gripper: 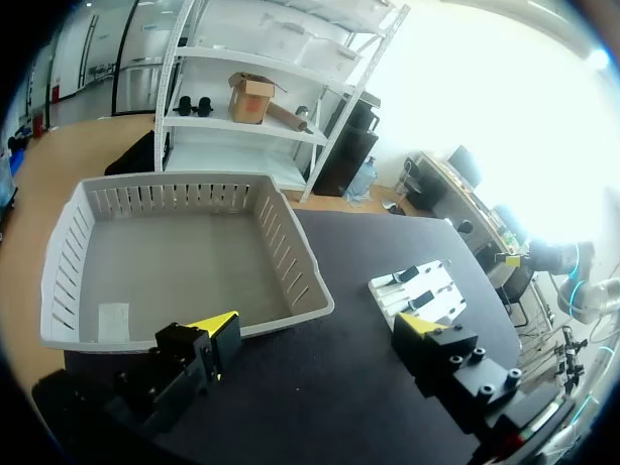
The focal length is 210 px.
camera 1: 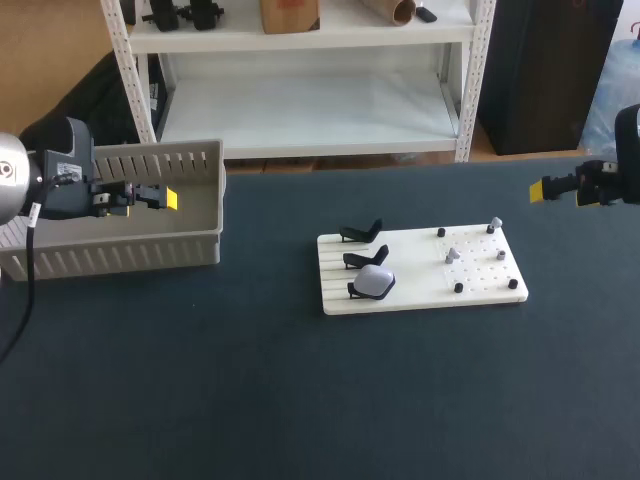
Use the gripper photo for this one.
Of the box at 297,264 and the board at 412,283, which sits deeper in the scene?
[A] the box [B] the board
B
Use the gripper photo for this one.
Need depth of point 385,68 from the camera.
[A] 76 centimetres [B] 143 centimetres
B
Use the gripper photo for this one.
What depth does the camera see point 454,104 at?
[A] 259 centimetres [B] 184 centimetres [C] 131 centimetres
B
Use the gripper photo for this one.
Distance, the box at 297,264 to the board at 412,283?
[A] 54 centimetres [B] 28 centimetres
B
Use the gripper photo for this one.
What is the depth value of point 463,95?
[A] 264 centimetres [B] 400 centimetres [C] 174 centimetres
C
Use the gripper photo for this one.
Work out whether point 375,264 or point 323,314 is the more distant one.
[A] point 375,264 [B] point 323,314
A
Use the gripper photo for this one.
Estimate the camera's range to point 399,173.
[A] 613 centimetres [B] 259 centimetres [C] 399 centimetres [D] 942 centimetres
B
